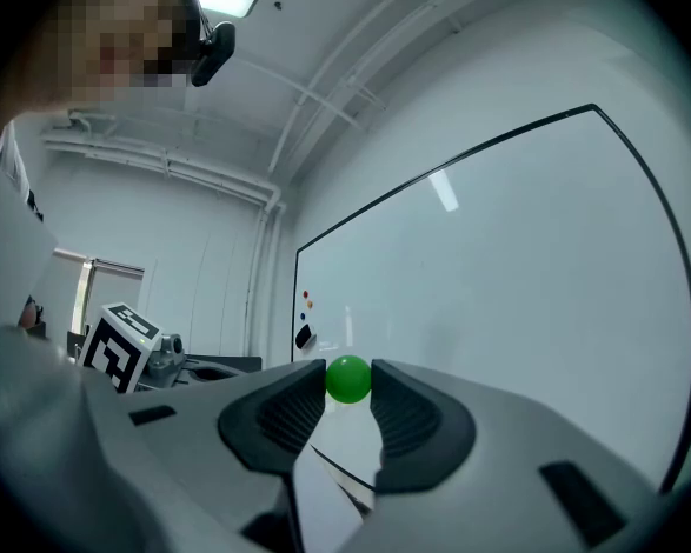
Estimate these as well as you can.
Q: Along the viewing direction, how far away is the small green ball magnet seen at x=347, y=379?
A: Roughly 10.1 cm.
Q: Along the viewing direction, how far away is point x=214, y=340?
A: Roughly 135.6 cm.
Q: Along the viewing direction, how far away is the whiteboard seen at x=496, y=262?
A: Roughly 26.9 cm.
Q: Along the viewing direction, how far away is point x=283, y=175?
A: Roughly 215.1 cm.
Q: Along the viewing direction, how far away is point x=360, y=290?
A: Roughly 50.9 cm.
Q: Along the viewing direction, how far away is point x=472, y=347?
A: Roughly 27.3 cm.
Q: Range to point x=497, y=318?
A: Roughly 25.2 cm.
